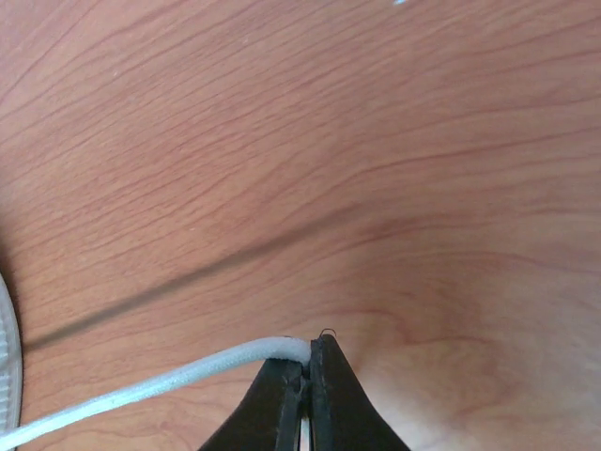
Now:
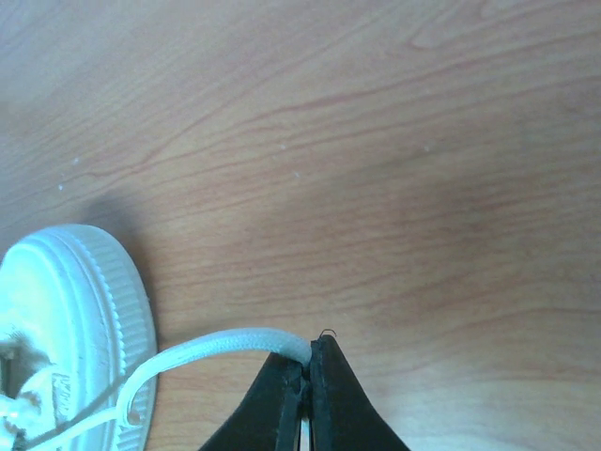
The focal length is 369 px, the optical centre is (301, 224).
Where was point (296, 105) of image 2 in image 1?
[123, 28]
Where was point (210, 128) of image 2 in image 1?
[44, 71]
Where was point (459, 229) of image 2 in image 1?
[284, 112]
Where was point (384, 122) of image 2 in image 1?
[205, 24]
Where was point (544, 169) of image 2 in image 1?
[349, 34]
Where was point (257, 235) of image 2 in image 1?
[102, 171]
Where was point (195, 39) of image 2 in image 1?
out of view
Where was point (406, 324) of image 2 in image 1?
[249, 222]
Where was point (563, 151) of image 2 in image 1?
[363, 13]
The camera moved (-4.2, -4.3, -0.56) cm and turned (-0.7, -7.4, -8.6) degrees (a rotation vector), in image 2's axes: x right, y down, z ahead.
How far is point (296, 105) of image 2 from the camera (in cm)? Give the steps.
In image 1: (123, 28)
Lens distortion: small
Corrected for the turn = (123, 28) rotated by (0.7, 7.4, 8.6) degrees = (207, 11)
Shift in y = 11 - 105 = -94 px
Pixels from centre = 11 - 224 = -213 px
Depth = (focal length * move down - pixels from centre * move ahead) / shift = (369 * (-4.3) - (-213) * (-0.56)) / (-94) = (-1586.7 - 119.28) / (-94) = -1705.98 / (-94) = 18.1 cm
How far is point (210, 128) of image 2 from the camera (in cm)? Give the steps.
In image 1: (44, 71)
Lens distortion: small
Corrected for the turn = (44, 71) rotated by (0.7, 7.4, 8.6) degrees = (131, 46)
Shift in y = 46 - 128 = -82 px
Pixels from centre = 46 - 224 = -178 px
Depth = (focal length * move down - pixels from centre * move ahead) / shift = (369 * (-4.3) - (-178) * (-0.56)) / (-82) = (-1586.7 - 99.68) / (-82) = -1686.38 / (-82) = 20.6 cm
